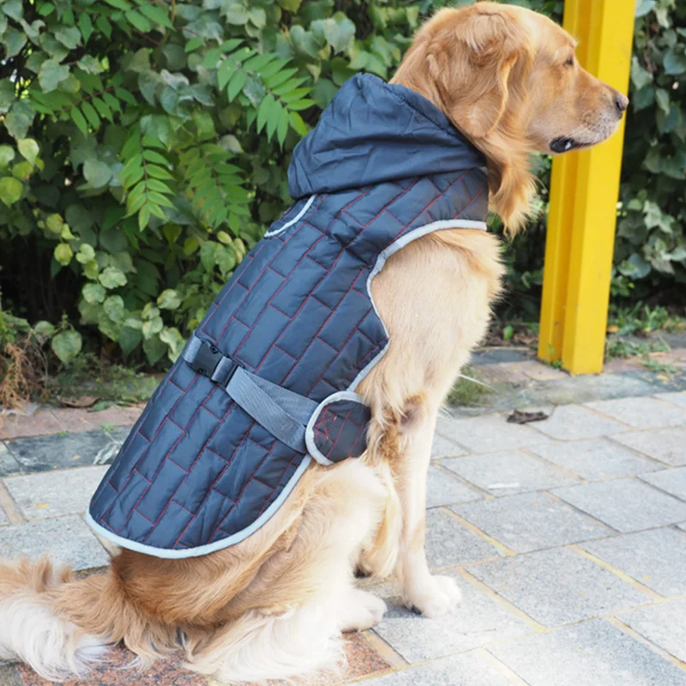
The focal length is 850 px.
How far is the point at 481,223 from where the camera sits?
236 centimetres

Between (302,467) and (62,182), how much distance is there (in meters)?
2.87

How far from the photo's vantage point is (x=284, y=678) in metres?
2.20

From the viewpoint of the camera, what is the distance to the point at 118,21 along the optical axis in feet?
12.6

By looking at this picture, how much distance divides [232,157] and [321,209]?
227 cm

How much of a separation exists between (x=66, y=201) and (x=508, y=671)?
10.8ft

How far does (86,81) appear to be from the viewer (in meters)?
3.94

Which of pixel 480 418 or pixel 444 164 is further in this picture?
pixel 480 418

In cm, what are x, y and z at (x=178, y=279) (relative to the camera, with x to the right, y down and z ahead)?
(-90, -35, 468)

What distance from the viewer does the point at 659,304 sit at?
20.7 ft

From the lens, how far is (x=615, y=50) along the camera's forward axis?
176 inches

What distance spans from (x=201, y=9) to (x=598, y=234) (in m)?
2.42

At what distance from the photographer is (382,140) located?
2221 mm

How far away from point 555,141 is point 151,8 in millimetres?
2066

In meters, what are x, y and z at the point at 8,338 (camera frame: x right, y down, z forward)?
(-1.64, -0.02, 4.15)

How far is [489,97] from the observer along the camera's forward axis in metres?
2.30

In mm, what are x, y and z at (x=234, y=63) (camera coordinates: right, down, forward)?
(-483, -1242, 3777)

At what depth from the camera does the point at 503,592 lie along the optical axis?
2.64m

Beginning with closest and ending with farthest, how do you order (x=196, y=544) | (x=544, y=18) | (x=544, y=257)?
1. (x=196, y=544)
2. (x=544, y=18)
3. (x=544, y=257)

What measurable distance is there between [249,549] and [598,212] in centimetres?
327

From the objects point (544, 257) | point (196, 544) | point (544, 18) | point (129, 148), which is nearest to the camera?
point (196, 544)

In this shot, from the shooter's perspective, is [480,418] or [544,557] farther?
[480,418]

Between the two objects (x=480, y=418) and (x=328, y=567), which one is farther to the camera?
(x=480, y=418)
